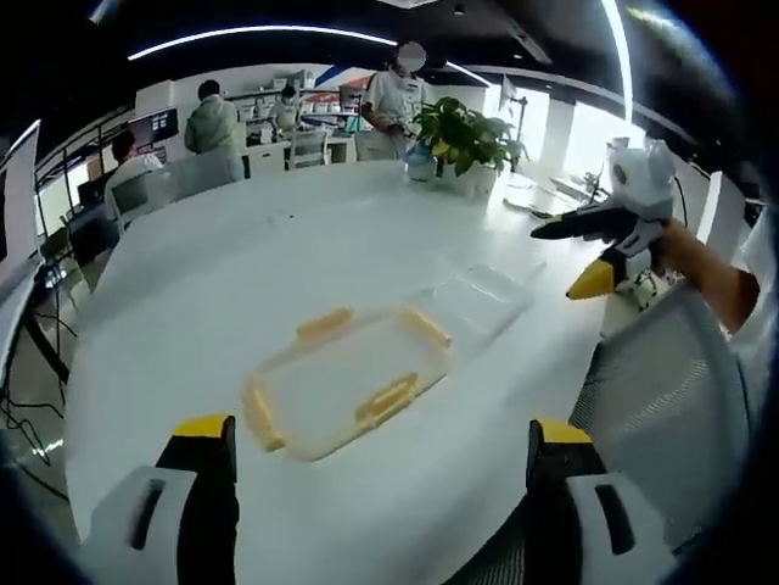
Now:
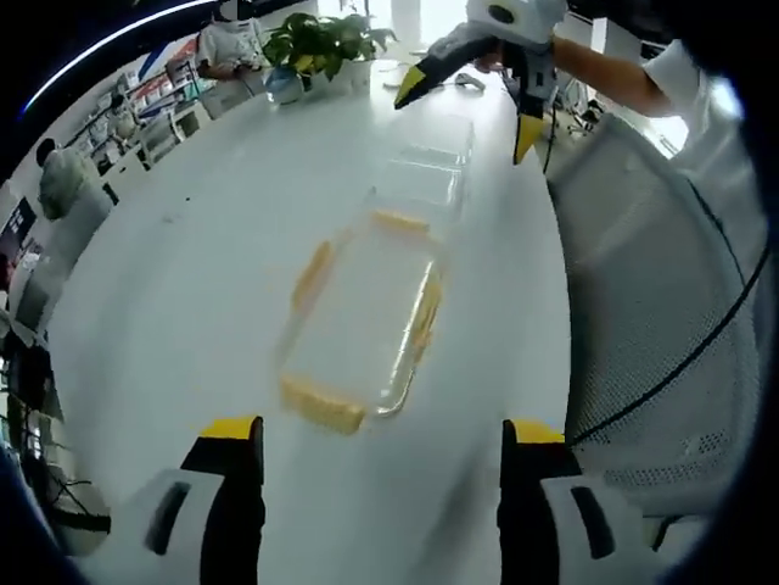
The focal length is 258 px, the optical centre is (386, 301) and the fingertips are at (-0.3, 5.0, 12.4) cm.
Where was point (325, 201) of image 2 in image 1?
[383, 280]
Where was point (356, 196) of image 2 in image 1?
[409, 289]
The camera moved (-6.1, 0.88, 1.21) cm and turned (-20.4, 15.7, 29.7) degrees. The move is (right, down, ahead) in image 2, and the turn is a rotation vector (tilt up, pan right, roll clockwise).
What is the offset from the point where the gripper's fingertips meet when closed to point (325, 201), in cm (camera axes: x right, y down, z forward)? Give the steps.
In image 1: (383, 280)
Lens distortion: too large to triangulate
Estimated depth ≈ 29.6 cm
Right of the camera ≈ -7.5 cm
Down from the camera ≈ -12.3 cm
From the fingertips = (right, down, depth) - fingertips = (-7.5, -12.3, 29.6) - (-0.3, 5.0, 12.4) = (-7.2, -17.3, 17.2) cm
If I closed now, would that point be between the fingertips? no
